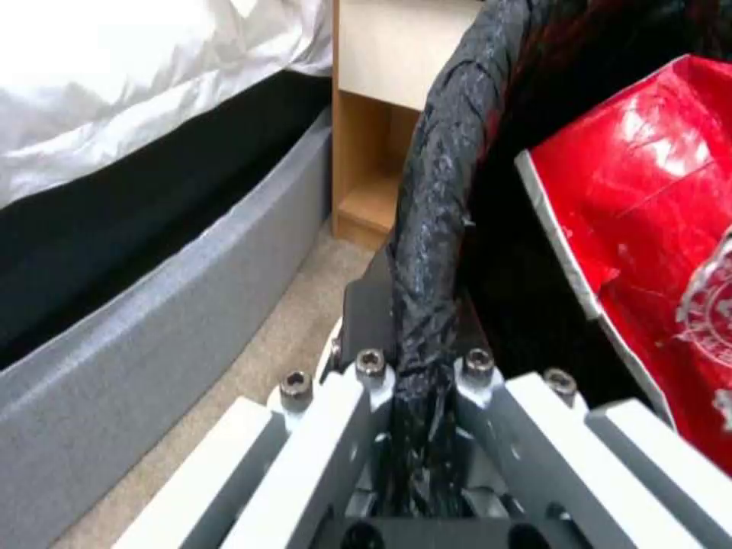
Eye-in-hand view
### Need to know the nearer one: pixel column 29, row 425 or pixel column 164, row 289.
pixel column 29, row 425

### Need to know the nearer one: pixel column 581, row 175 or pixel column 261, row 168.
pixel column 581, row 175

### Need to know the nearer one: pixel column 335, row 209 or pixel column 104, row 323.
pixel column 104, row 323

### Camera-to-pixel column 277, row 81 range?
26.7 inches

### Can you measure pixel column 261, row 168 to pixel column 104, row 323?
13.5 inches

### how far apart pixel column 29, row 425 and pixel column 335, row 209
24.1 inches

